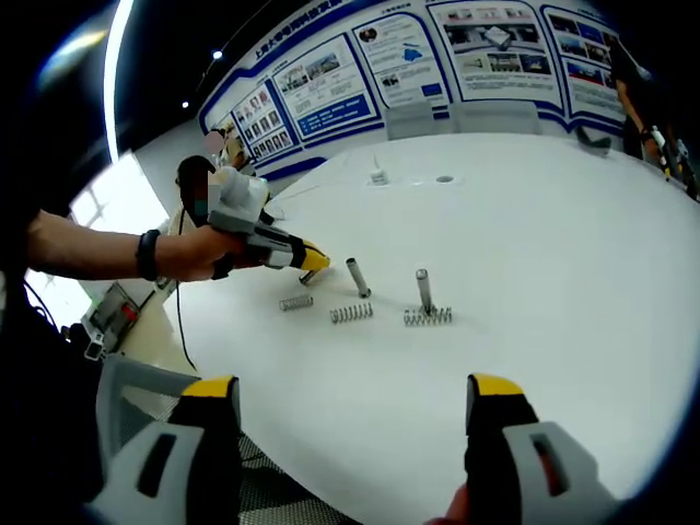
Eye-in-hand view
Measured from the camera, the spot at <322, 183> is 788 mm away.
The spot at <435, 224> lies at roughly 362 mm from the camera.
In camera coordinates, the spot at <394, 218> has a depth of 421 mm.
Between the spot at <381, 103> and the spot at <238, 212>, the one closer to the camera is the spot at <238, 212>.
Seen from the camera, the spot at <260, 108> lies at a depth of 2437 mm.
